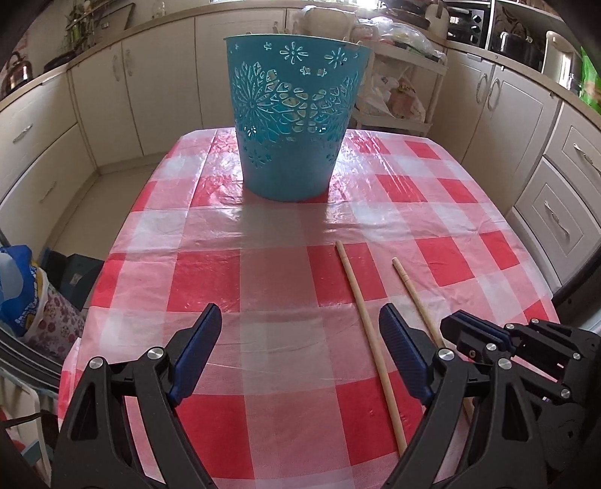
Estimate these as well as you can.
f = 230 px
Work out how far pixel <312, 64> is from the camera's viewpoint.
roughly 12.0 cm
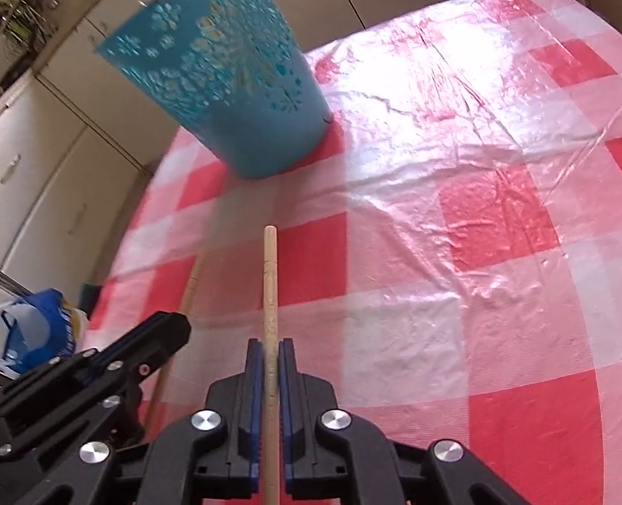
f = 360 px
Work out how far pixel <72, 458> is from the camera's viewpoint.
roughly 5.5 cm
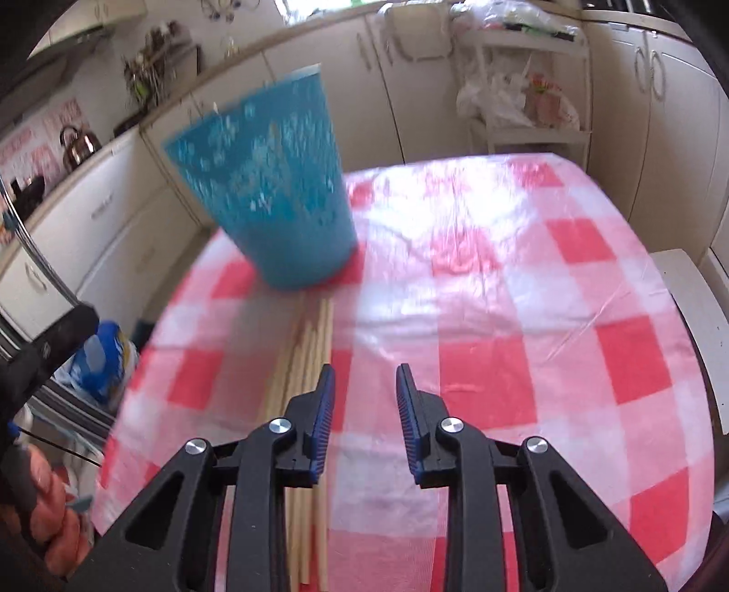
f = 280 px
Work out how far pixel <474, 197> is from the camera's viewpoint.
roughly 25.0 cm
